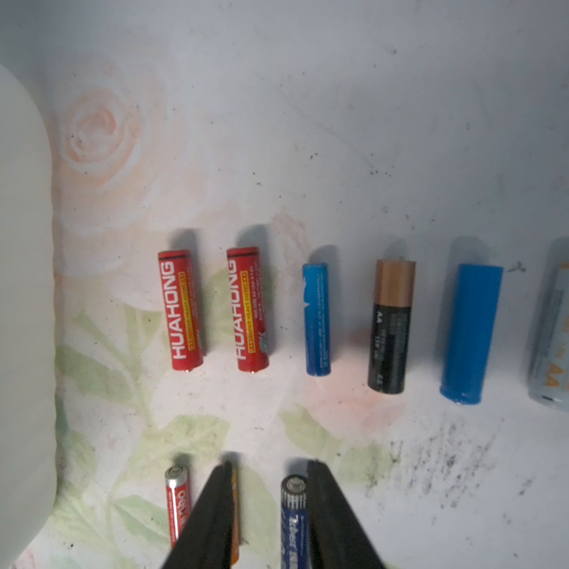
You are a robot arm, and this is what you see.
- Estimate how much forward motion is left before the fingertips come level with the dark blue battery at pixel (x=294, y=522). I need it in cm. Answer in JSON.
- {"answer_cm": 2.0}
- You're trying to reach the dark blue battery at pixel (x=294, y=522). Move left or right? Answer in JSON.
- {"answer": "right"}
